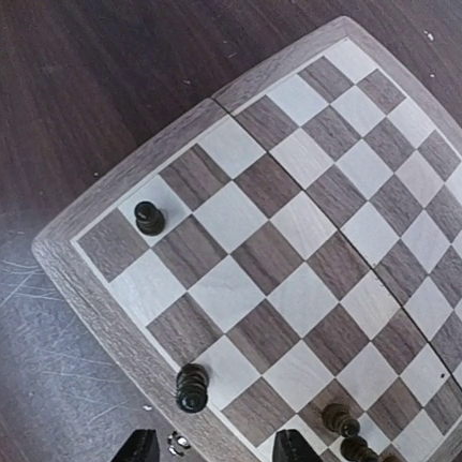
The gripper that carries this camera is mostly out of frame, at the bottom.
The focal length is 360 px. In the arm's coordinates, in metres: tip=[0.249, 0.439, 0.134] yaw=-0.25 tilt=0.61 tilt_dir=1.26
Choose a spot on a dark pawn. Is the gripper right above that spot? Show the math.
Dark pawn: pixel (151, 222)
Spot straight below the gripper: (208, 392)
Gap right in the image ≈ -0.026 m
Gap up in the image ≈ 0.087 m
Image right, in the arm's axes = (cos(yaw), sin(yaw)) = (cos(-0.25), sin(-0.25)) = (0.969, -0.247)
Image up, in the arm's axes = (-sin(yaw), cos(yaw)) = (0.247, 0.969)
Move = gap right × image right + gap up × image up = -0.026 × (0.969, -0.247) + 0.087 × (0.247, 0.969) = (-0.004, 0.091) m
New position = tip + move = (0.249, 0.439) + (-0.004, 0.091) = (0.245, 0.530) m
Distance to move = √((-0.004)² + 0.091²) = 0.091 m
Lined up (within 0.02 m)? 0.091 ≥ 0.02, so no
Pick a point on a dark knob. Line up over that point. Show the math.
Dark knob: pixel (191, 379)
Spot straight below the gripper: (208, 392)
Gap right in the image ≈ -0.008 m
Gap up in the image ≈ 0.011 m
Image right, in the arm's axes = (cos(yaw), sin(yaw)) = (cos(-0.25), sin(-0.25)) = (0.969, -0.247)
Image up, in the arm's axes = (-sin(yaw), cos(yaw)) = (0.247, 0.969)
Move = gap right × image right + gap up × image up = -0.008 × (0.969, -0.247) + 0.011 × (0.247, 0.969) = (-0.005, 0.013) m
New position = tip + move = (0.249, 0.439) + (-0.005, 0.013) = (0.244, 0.452) m
Distance to move = √((-0.005)² + 0.013²) = 0.014 m
Lined up already (within 0.02 m)? 0.014 < 0.02, so yes
